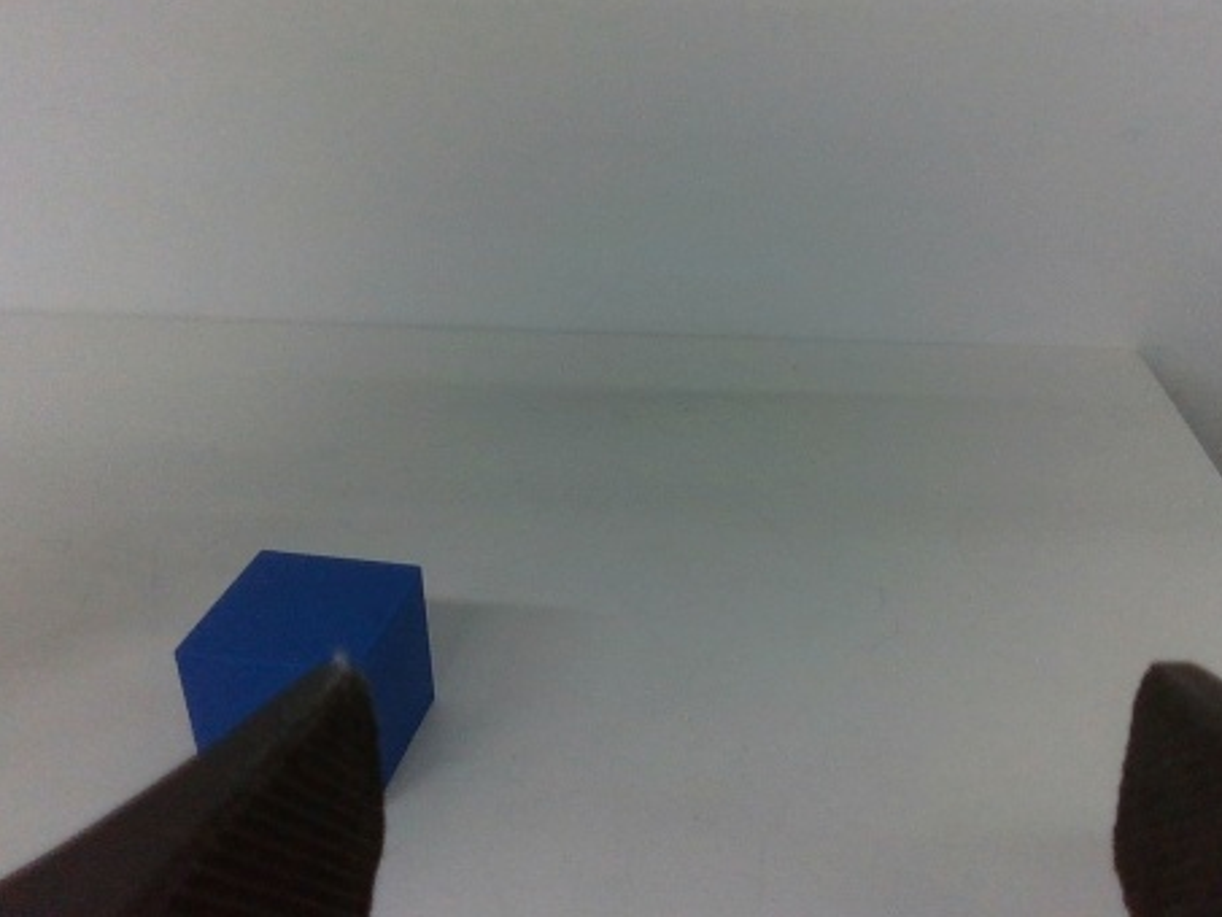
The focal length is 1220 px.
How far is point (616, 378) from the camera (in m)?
0.61
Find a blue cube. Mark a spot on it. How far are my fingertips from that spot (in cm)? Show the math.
Where the fingertips would meet: at (745, 766), depth ~ 11.9 cm
Blue cube: at (306, 610), depth ~ 34.6 cm
Ahead = object depth - fingertip depth = 34.6 - 11.9 = 22.7 cm
Right of the fingertips ~ -11.0 cm
Down from the fingertips ~ 1.7 cm
Total distance = sqrt(ahead**2 + right**2 + down**2) = sqrt(22.7**2 + (-11.0)**2 + 1.7**2) = 25.3 cm
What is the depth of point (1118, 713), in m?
0.39
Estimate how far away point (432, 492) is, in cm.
50.5
